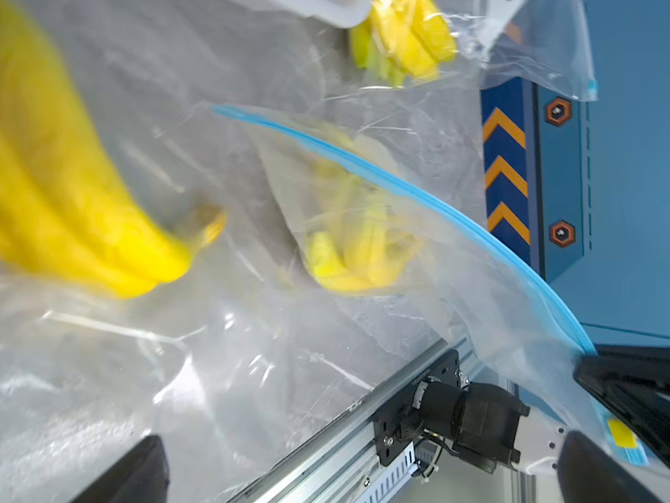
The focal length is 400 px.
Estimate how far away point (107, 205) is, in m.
0.20
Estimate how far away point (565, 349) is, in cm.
20.5
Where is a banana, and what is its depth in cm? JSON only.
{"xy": [42, 118], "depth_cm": 18.6}
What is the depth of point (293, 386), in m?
0.40
